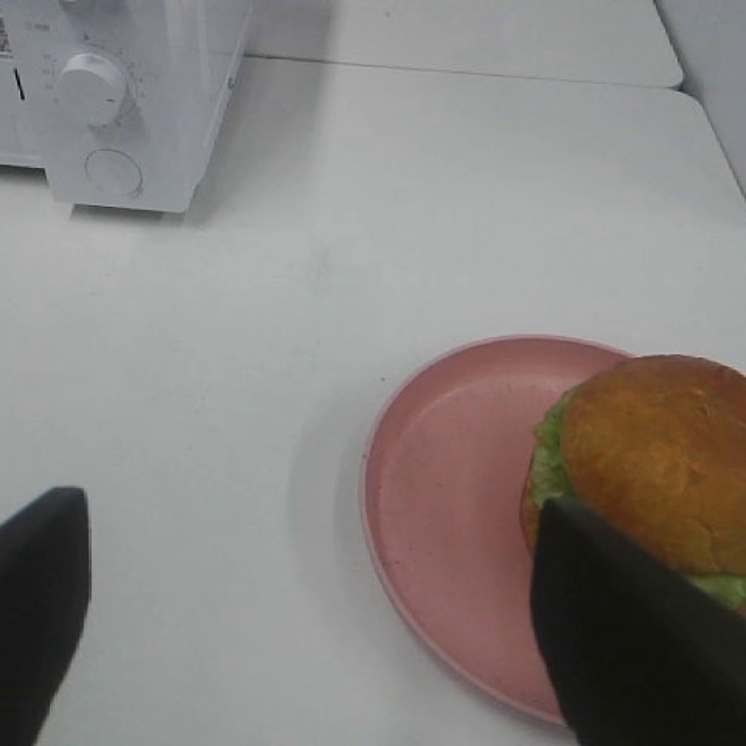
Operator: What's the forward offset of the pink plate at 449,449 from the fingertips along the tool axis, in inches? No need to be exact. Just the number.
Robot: 10
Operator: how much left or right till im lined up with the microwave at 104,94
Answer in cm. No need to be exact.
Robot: left by 11
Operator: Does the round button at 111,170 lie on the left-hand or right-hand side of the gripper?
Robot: left
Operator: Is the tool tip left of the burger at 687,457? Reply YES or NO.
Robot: YES
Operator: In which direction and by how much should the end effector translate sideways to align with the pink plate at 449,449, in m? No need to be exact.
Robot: right by 0.07
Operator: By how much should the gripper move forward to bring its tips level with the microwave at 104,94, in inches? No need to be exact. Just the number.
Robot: 14
